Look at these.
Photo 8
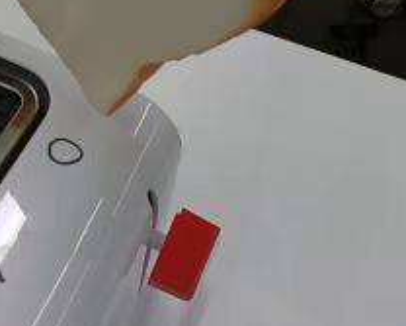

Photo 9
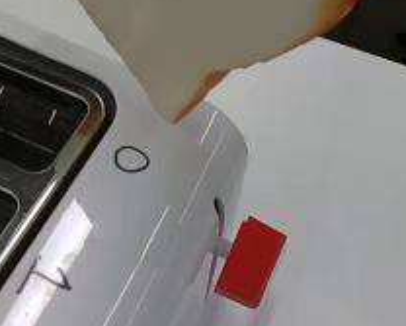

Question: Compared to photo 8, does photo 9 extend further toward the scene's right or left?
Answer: left

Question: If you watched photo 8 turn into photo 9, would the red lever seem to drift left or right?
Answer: right

